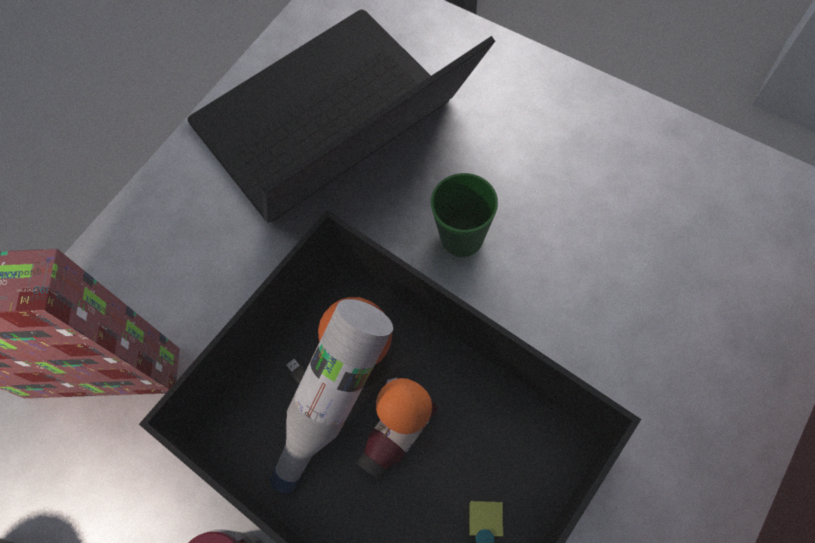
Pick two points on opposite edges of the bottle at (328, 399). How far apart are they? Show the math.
Physical size ≈ 5.8 cm
Edges: (299, 385), (350, 411)
Size in pixels = √((350 − 299)² + (411 − 385)²) = 57 px
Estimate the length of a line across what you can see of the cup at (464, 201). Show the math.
Physical size ≈ 9.7 cm
Edges: (444, 247), (476, 175)
Size in pixels = √((476 − 444)² + (247 − 175)²) = 79 px
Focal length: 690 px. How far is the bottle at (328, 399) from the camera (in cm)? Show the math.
Depth = focal length × physical size ÷ size in pixels = 690 × 5.8 ÷ 57 = 70.2 cm
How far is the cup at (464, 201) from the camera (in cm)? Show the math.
Depth = focal length × physical size ÷ size in pixels = 690 × 9.7 ÷ 79 = 84.7 cm
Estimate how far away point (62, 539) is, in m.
0.766
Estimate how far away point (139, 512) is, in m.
0.773
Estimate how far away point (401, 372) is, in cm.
81.9
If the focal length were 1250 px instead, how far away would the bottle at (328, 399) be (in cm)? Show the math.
Depth = focal length × physical size ÷ size in pixels = 1250 × 5.8 ÷ 57 = 127.2 cm
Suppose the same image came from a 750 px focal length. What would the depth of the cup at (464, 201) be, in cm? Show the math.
Depth = focal length × physical size ÷ size in pixels = 750 × 9.7 ÷ 79 = 92.1 cm
